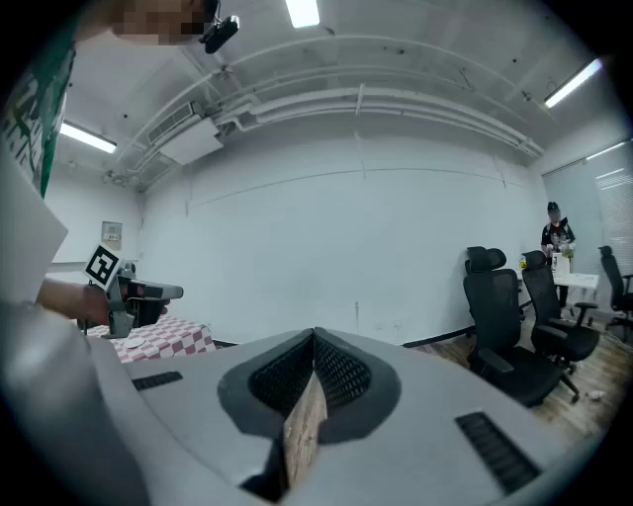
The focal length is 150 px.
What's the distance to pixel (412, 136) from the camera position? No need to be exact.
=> 1.41 m
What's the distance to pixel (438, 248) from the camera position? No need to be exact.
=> 1.40 m
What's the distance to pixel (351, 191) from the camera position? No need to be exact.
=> 1.53 m
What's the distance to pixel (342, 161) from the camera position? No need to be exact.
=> 1.54 m
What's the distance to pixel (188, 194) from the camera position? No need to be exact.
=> 1.86 m
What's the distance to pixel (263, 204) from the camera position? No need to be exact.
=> 1.67 m
